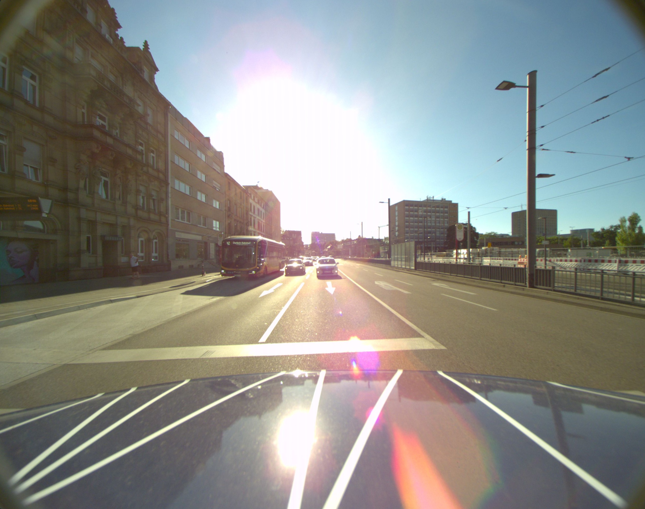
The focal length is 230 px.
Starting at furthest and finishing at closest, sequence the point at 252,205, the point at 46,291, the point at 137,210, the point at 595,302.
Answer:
the point at 252,205, the point at 137,210, the point at 46,291, the point at 595,302

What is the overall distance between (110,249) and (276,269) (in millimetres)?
12638

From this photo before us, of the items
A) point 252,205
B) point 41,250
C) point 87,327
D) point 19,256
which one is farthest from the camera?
point 252,205

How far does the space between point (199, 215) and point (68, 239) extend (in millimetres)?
16312

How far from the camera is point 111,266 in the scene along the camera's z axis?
56.0 feet

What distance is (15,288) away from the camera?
11.8 metres

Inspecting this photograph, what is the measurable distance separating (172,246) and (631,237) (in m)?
64.5

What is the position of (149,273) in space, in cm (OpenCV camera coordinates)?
(-1587, 149, 2061)

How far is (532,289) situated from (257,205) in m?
54.2

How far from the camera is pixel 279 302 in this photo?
8.62 metres

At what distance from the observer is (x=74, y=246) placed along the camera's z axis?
1425 cm

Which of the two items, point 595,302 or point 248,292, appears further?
point 248,292

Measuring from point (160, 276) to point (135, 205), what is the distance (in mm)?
6758

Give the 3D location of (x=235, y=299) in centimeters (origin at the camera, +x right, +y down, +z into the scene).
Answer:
(-375, 182, 962)

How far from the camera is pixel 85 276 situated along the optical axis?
1470 cm

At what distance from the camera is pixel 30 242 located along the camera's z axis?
1294 centimetres

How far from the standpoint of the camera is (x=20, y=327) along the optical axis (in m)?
5.38

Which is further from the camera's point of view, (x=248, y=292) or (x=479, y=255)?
(x=479, y=255)

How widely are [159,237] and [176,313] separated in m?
19.6

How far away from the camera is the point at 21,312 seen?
6.89 meters

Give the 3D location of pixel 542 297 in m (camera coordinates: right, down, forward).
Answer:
(8.25, 1.54, 8.54)

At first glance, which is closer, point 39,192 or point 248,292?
point 248,292

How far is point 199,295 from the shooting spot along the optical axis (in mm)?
10548
